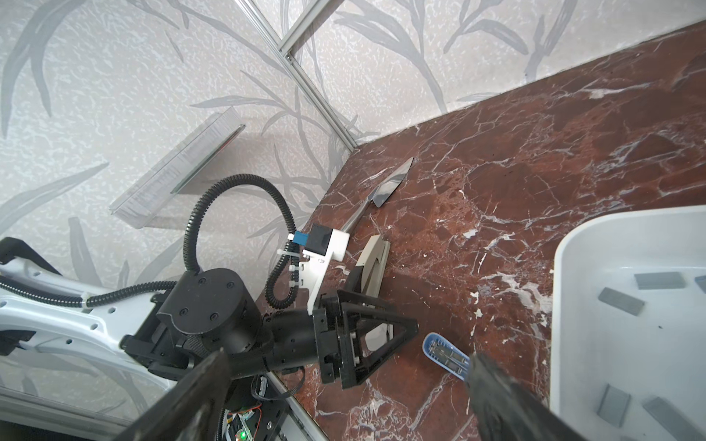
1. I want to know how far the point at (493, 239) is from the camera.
approx. 363 millimetres
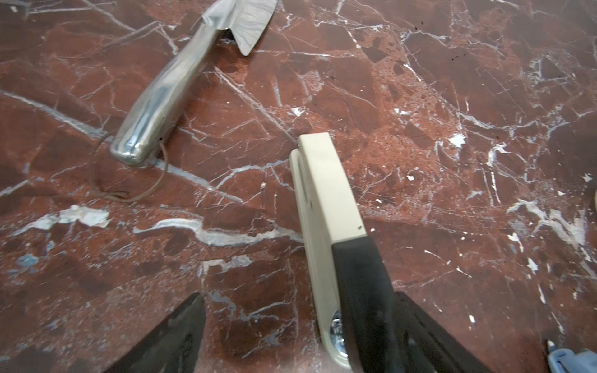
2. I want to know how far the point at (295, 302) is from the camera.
approx. 150 millimetres
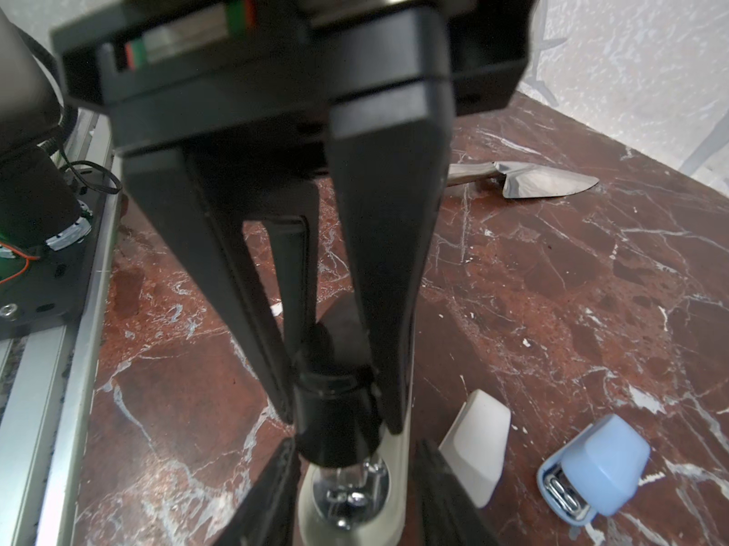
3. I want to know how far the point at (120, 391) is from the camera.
approx. 186 millimetres
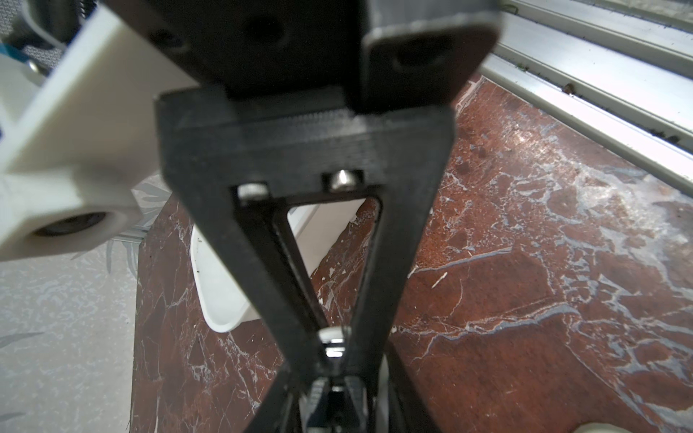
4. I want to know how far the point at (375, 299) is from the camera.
approx. 61 millimetres
